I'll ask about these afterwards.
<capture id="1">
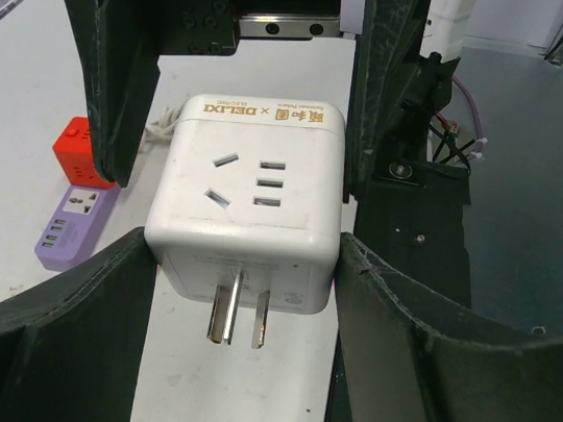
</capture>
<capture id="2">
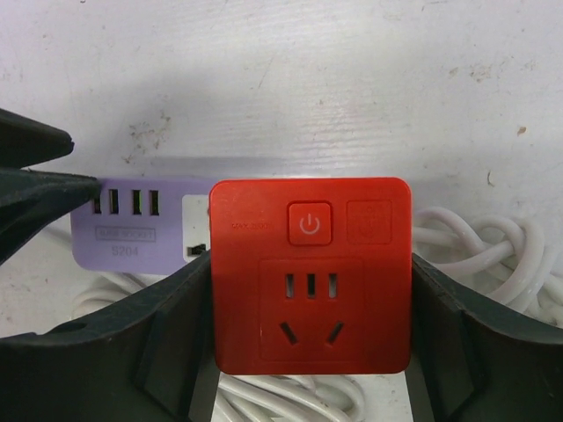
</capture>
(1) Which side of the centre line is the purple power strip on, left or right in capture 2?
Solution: left
